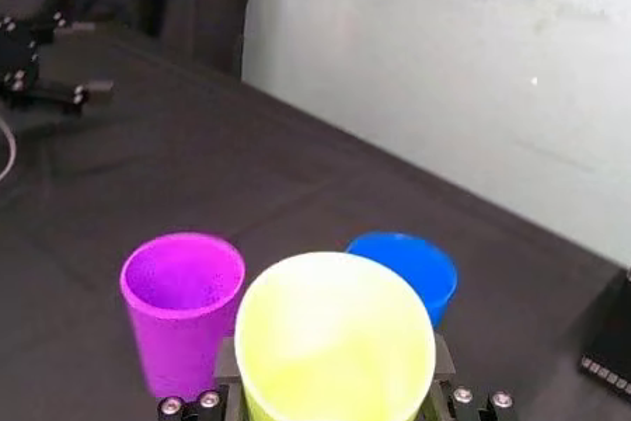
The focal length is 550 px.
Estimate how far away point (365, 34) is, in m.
0.900
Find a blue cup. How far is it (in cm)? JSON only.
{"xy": [419, 263], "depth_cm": 33.3}
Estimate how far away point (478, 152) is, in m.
0.812
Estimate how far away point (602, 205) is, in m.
0.705
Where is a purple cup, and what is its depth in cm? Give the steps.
Location: (182, 278)
Edge pixels: (158, 397), (191, 234)
Size in pixels = √((191 − 158)² + (397 − 234)²) = 166 px
True size ≈ 9.5 cm
Distance from the camera = focal length × true size ÷ size in pixels = 550 × 9.5 ÷ 166 = 31.5 cm
